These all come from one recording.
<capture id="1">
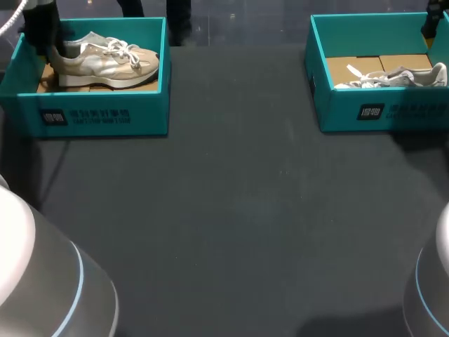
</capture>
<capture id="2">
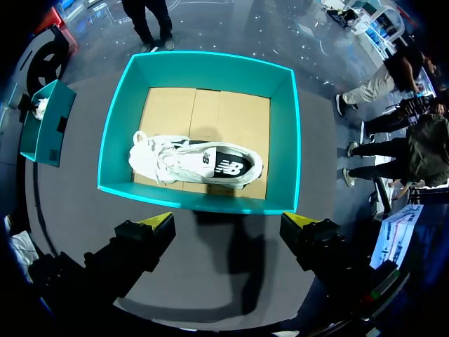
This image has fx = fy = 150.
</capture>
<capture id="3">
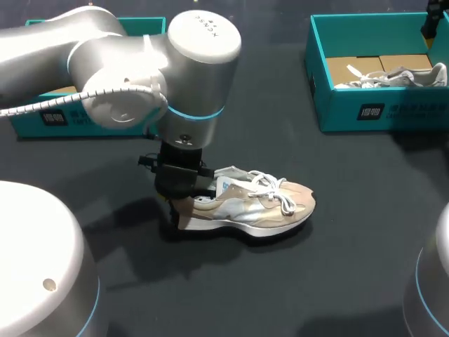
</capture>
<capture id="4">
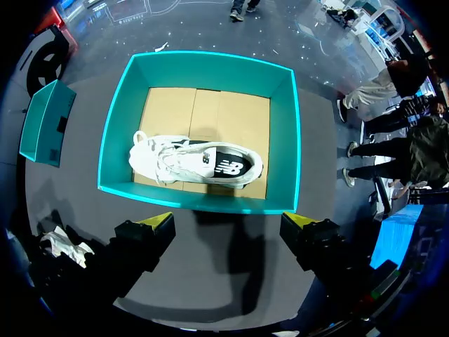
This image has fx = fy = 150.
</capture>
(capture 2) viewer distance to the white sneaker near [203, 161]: 10.1 inches
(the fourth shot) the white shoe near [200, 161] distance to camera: 10.2 inches
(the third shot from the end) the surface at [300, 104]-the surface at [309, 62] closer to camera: the surface at [300, 104]
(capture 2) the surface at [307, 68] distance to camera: 55.9 inches
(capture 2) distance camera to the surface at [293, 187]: 9.8 inches
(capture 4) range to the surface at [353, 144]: 51.6 inches
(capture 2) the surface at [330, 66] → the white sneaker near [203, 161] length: 98.6 inches
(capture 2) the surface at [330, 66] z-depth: 60.1 inches
